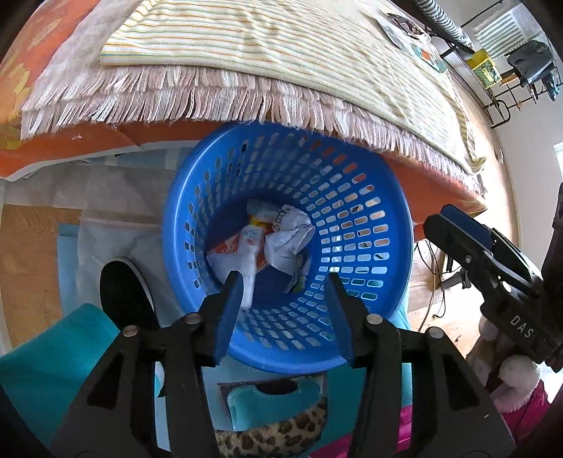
What distance separates the surface at (189, 241) from the camera in inches?
Answer:
7.8 inches
What distance separates the surface at (370, 342) from the camera in inches?
Answer:
2.6 inches
What distance separates the surface at (387, 162) from the camera in inches?
Answer:
8.5 inches
What distance separates the surface at (369, 181) from the camera in inches?
Answer:
9.9 inches
What distance separates the surface at (106, 181) from the camera in inches?
Answer:
13.1 inches
What distance separates the surface at (383, 280) from the camera in inches?
Answer:
9.2 inches
Distance of the surface at (386, 246) from the lens in inches?
Answer:
9.8 inches
Estimate the real-world distance between the surface at (106, 181) and the surface at (369, 181). Use inches.
Answer:
18.8 inches
